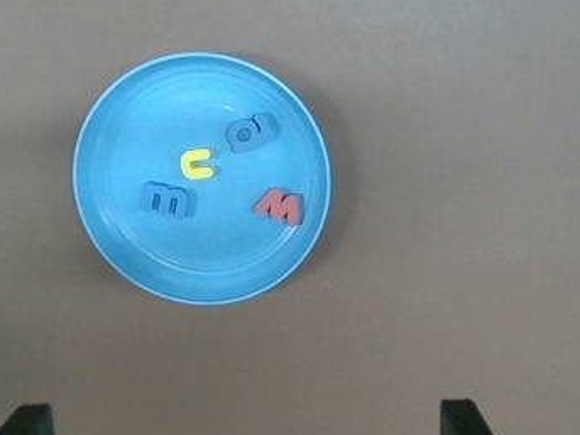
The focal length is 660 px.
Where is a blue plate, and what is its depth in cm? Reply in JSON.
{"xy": [205, 229], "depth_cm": 52.6}
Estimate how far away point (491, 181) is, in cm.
51.4
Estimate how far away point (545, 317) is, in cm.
53.7
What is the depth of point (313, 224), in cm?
50.7
